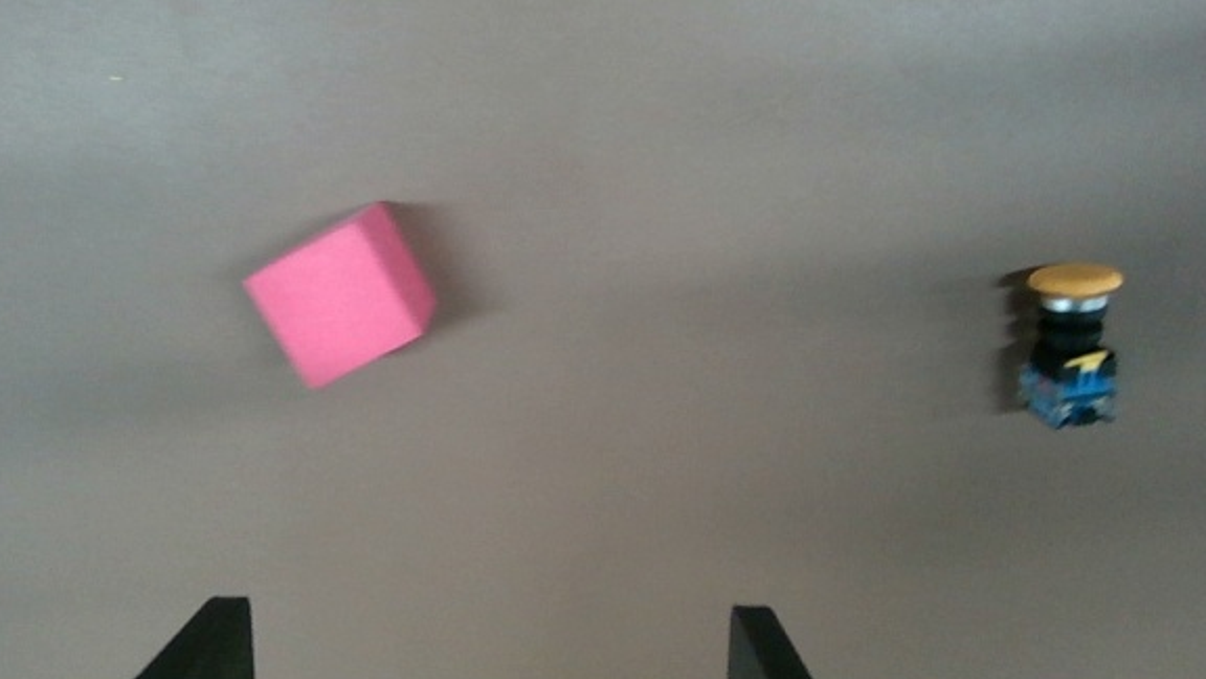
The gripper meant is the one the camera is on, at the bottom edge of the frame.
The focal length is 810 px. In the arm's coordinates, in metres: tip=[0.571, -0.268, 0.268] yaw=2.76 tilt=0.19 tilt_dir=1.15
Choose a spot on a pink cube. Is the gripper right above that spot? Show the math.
Pink cube: pixel (342, 294)
Spot straight below the gripper: (525, 316)
Error right in the image: about -0.080 m
Error up in the image: about 0.027 m
Image right, in the arm's axes = (cos(yaw), sin(yaw)) = (cos(2.76), sin(2.76)) = (-0.928, 0.372)
Image up, in the arm's axes = (-sin(yaw), cos(yaw)) = (-0.372, -0.928)
Move = error right * image right + error up * image up = -0.080 * (-0.928, 0.372) + 0.027 * (-0.372, -0.928) = (0.064, -0.055) m
New position = tip + move = (0.571, -0.268) + (0.064, -0.055) = (0.635, -0.323) m
Length of the move = sqrt(0.064^2 + (-0.055)^2) = 0.084 m
Lined up (within 0.02 m)? 0.084 >= 0.02, so no
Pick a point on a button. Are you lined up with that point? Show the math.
Button: pixel (1070, 344)
Spot straight below the gripper: (525, 316)
Error right in the image: about 0.271 m
Error up in the image: about -0.012 m
Image right, in the arm's axes = (cos(yaw), sin(yaw)) = (cos(2.76), sin(2.76)) = (-0.928, 0.372)
Image up, in the arm's axes = (-sin(yaw), cos(yaw)) = (-0.372, -0.928)
Move = error right * image right + error up * image up = 0.271 * (-0.928, 0.372) + (-0.012) * (-0.372, -0.928) = (-0.247, 0.112) m
New position = tip + move = (0.571, -0.268) + (-0.247, 0.112) = (0.324, -0.156) m
Length of the move = sqrt((-0.247)^2 + 0.112^2) = 0.271 m
Lined up (within 0.02 m)? 0.271 >= 0.02, so no
